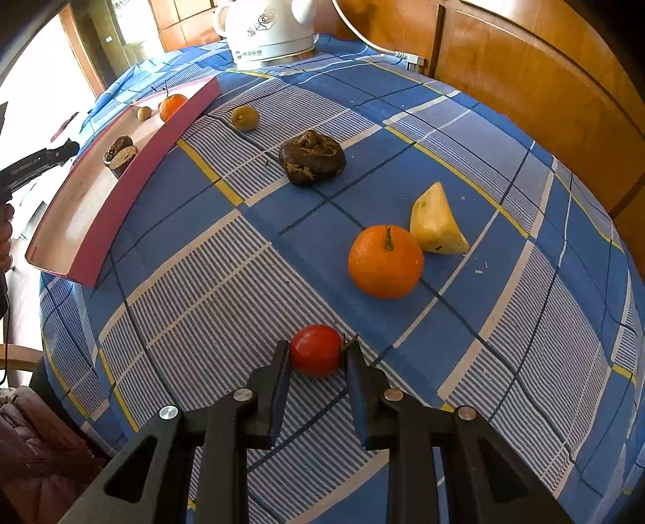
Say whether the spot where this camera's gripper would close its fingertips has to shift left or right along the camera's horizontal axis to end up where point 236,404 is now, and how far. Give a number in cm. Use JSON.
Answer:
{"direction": "left", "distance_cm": 2.7}

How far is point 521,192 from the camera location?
16.7cm

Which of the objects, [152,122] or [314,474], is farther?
[152,122]

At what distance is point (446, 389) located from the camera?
4.51 inches

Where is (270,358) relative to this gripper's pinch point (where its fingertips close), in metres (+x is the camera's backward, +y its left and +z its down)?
(0.004, 0.026, 0.004)

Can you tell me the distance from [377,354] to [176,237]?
0.153m

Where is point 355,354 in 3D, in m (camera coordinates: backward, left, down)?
(-0.104, -0.017, 0.032)

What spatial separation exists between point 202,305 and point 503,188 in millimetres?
260

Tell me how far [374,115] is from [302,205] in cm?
14.2

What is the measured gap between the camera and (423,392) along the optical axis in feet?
0.377

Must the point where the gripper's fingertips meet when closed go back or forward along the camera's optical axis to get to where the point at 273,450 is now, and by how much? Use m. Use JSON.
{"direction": "back", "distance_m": 0.024}

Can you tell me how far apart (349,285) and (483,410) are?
4.44 inches

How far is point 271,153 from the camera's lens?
186mm

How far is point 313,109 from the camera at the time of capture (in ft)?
0.694

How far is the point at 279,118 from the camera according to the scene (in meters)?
0.208

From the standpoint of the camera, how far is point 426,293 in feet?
0.452

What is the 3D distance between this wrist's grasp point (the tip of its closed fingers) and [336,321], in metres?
0.018

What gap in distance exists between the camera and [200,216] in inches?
6.37

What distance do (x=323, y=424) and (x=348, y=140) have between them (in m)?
0.214

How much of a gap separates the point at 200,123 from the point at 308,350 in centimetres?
26.9

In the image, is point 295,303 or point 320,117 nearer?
point 295,303

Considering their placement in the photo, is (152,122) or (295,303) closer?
(295,303)

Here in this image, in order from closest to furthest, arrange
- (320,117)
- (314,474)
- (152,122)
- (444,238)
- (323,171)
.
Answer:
(314,474), (444,238), (323,171), (320,117), (152,122)

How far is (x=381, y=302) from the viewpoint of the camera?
13.6cm

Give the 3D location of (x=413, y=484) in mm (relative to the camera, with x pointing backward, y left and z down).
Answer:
(-41, -23, 48)

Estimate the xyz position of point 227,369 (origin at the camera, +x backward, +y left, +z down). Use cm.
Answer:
(-12.2, 4.9, 4.8)

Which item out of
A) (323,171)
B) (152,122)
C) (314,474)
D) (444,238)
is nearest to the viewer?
(314,474)
